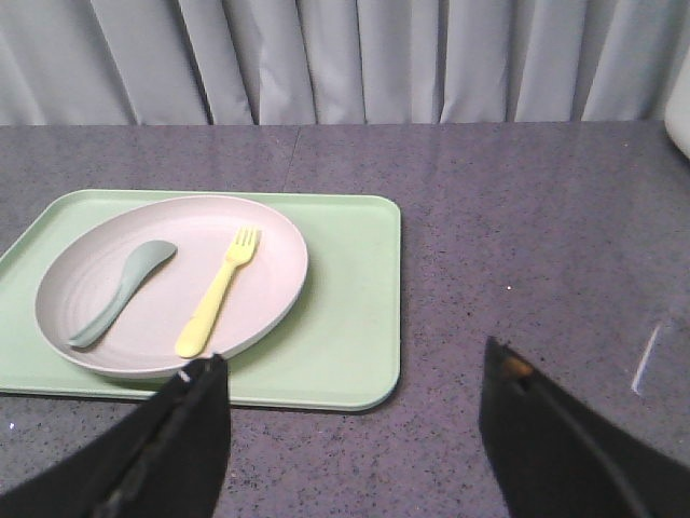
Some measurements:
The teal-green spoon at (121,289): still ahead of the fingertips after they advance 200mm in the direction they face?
yes

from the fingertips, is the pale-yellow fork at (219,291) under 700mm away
yes

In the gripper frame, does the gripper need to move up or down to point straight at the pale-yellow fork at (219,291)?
down

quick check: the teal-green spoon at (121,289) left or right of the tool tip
left

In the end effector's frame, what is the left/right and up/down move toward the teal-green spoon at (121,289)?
left 197mm and down 127mm

